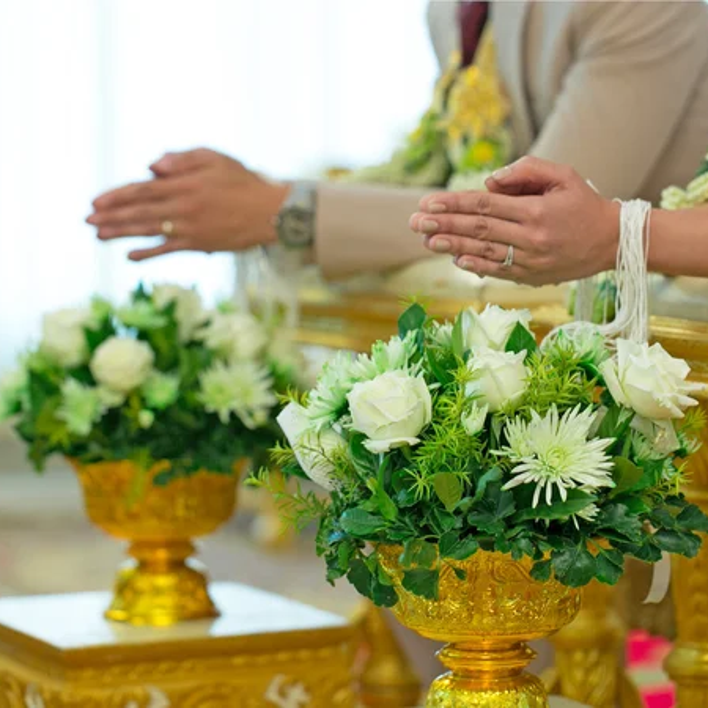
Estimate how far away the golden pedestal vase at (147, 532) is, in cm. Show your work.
Endpoints: (71, 465), (244, 465)
Real size ≈ 16.8 cm
Size in pixels = 244 − 71 = 173 px
Focal length ≈ 2680 px
Depth = focal length × real size / size in pixels = 2680 × 16.8 / 173 = 260.3 cm
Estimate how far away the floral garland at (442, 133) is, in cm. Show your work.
Endpoints: (331, 179), (490, 27)
Real size ≈ 23.5 cm
Size in pixels = √((490 − 331)² + (179 − 27)²) = 220 px
Depth = focal length × real size / size in pixels = 2680 × 23.5 / 220 = 286.3 cm
